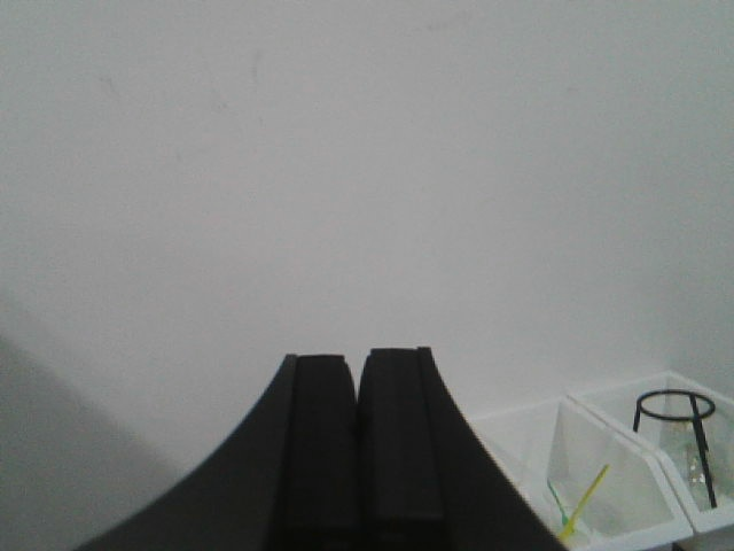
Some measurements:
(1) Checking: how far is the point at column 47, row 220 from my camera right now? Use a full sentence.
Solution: The estimated depth of the point at column 47, row 220 from the camera is 65.2 cm.
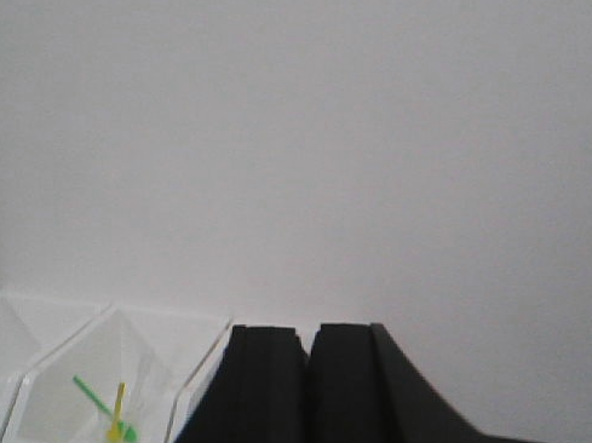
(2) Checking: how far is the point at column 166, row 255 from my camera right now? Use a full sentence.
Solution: The estimated depth of the point at column 166, row 255 from the camera is 75.7 cm.
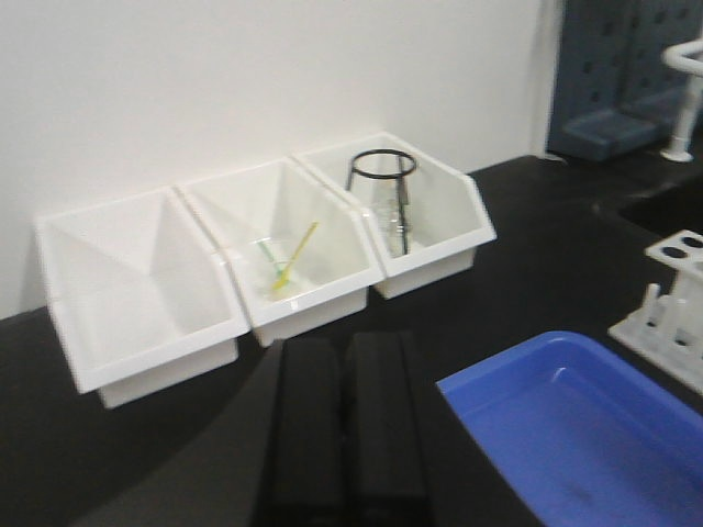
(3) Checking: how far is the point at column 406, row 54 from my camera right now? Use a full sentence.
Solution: The estimated depth of the point at column 406, row 54 from the camera is 76.2 cm.
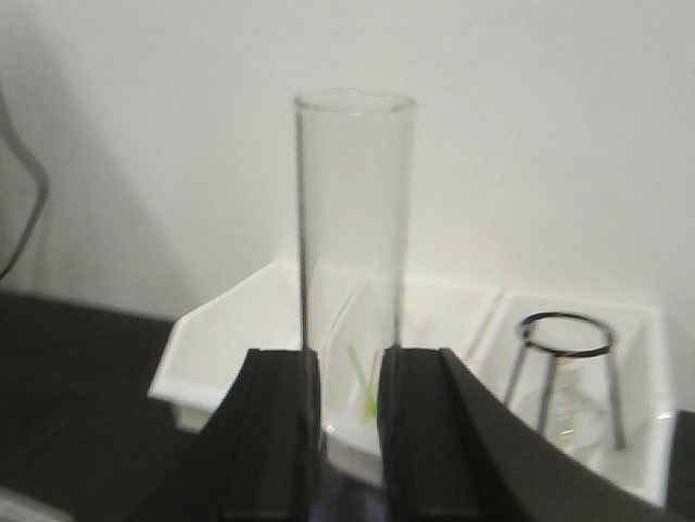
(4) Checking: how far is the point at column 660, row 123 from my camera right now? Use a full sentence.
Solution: The estimated depth of the point at column 660, row 123 from the camera is 52.4 cm.
